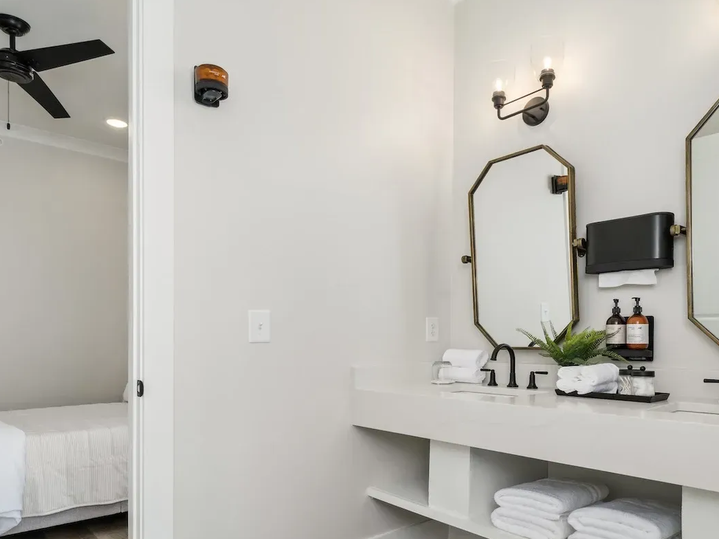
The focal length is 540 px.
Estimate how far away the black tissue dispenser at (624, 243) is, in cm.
197.4
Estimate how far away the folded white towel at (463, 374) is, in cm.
235.9
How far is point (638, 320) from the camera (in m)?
1.982
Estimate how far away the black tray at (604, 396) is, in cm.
180.2
